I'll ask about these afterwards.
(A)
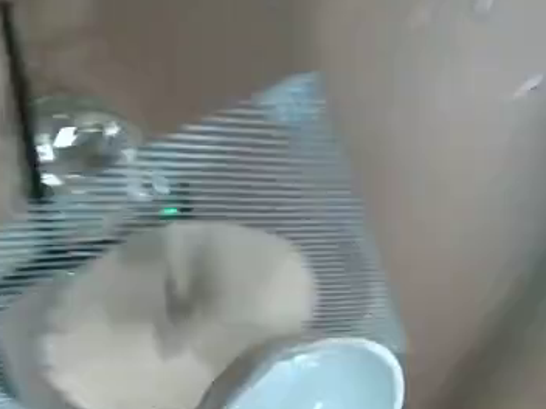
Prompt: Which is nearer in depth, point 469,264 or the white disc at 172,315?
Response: The white disc at 172,315 is nearer the lens.

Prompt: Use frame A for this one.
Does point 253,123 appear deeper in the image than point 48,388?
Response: no

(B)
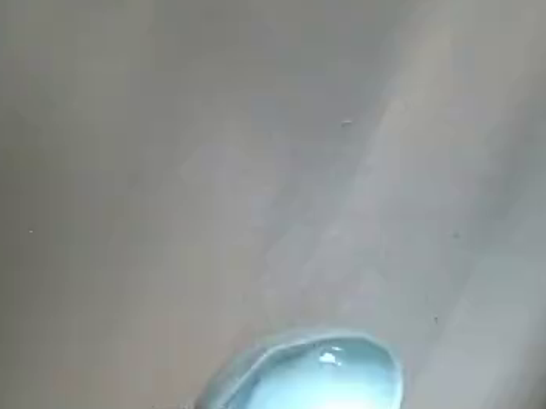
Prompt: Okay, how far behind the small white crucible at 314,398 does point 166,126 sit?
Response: Around 12.9 centimetres deeper.

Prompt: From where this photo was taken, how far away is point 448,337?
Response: Estimated at 43.2 centimetres.

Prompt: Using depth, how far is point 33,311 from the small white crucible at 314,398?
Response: About 17.5 centimetres.

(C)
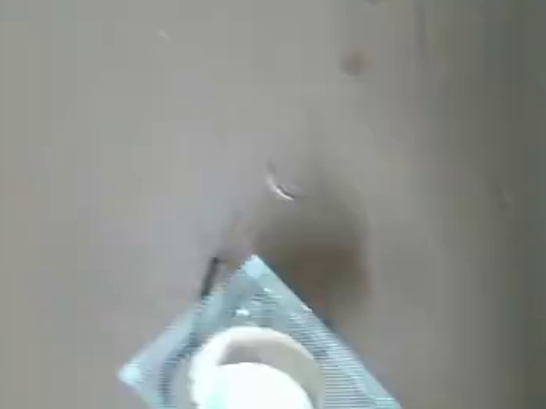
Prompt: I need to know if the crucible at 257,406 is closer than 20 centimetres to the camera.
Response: no

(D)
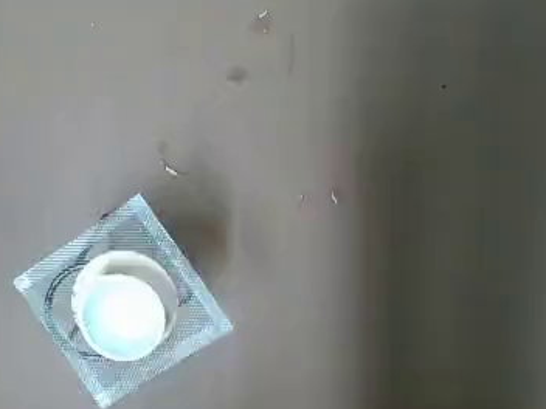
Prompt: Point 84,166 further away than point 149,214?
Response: yes

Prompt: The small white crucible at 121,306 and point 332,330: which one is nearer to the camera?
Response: The small white crucible at 121,306 is closer.

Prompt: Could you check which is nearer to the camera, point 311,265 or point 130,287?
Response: Point 130,287 is the nearer one.

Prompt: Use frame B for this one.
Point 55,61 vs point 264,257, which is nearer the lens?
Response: Point 55,61 sits closer.

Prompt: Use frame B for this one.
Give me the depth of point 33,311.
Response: About 27.4 centimetres.

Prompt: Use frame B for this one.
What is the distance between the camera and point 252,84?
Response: It's 29.3 centimetres away.

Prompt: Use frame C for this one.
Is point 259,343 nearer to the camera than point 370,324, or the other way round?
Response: Closer: point 259,343

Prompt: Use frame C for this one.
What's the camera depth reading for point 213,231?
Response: It's about 48.7 centimetres away.

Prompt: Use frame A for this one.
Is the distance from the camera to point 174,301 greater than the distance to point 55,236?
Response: yes

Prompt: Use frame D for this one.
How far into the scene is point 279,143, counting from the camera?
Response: Maybe 57.9 centimetres.

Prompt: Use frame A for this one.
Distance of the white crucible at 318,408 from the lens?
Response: That's 15.5 centimetres.

